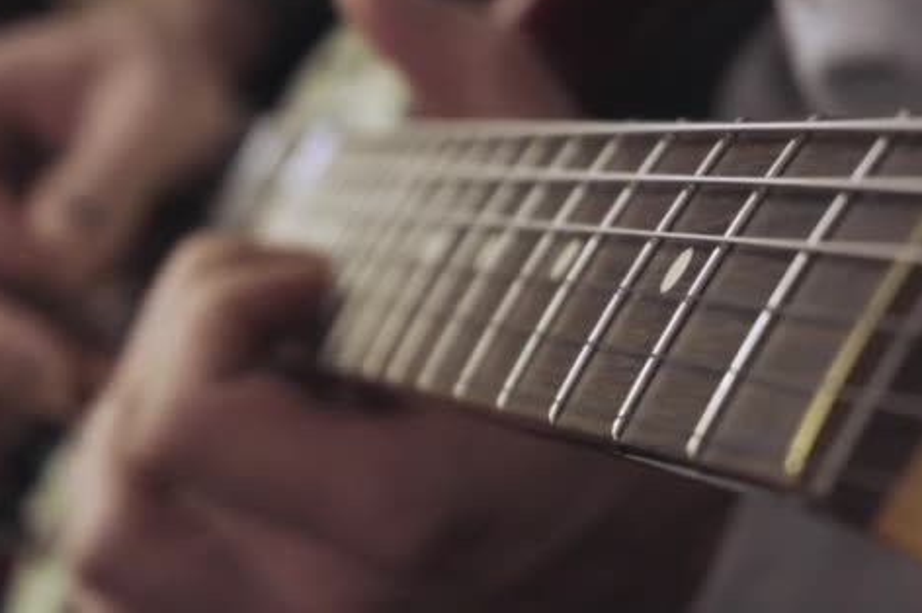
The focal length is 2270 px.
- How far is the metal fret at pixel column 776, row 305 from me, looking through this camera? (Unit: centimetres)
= 25.7
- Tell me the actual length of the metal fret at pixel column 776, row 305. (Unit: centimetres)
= 4.2
